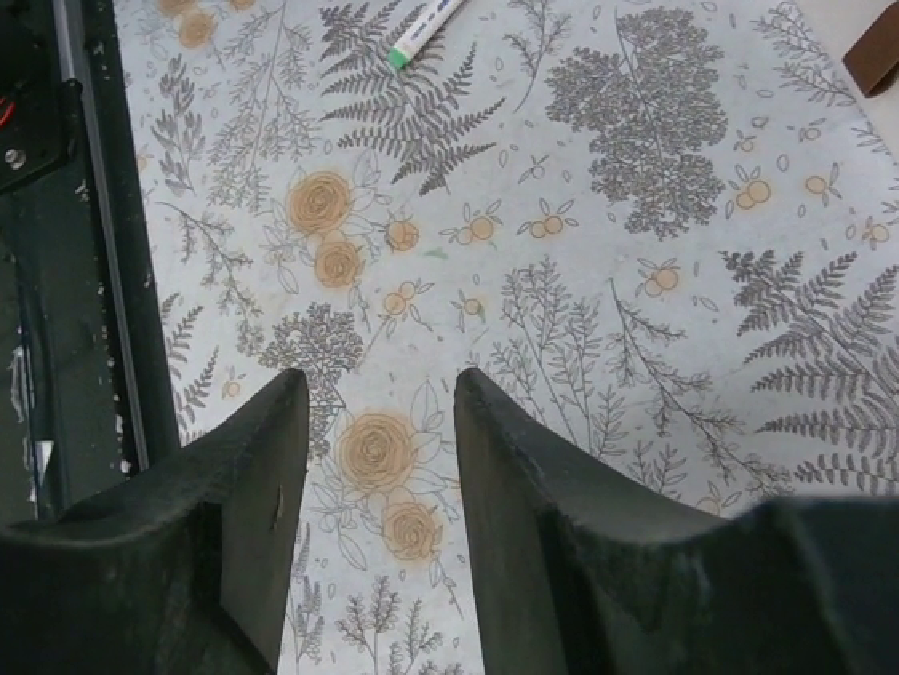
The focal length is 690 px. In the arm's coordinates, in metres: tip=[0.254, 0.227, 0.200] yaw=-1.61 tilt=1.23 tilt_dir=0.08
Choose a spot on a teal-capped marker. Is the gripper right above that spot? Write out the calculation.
Teal-capped marker: pixel (426, 23)
Going straight down, the gripper lands at: (517, 469)
Gap right in the image ≈ -0.036 m
Gap up in the image ≈ 0.260 m
Image right, in the arm's axes = (cos(yaw), sin(yaw)) = (cos(-1.61), sin(-1.61)) = (-0.039, -0.999)
Image up, in the arm's axes = (-sin(yaw), cos(yaw)) = (0.999, -0.039)
Move = gap right × image right + gap up × image up = -0.036 × (-0.039, -0.999) + 0.260 × (0.999, -0.039) = (0.261, 0.026) m
New position = tip + move = (0.254, 0.227) + (0.261, 0.026) = (0.515, 0.253) m
Length of the move = √(0.261² + 0.026²) = 0.262 m
Lined up (within 0.02 m)? 0.262 ≥ 0.02, so no
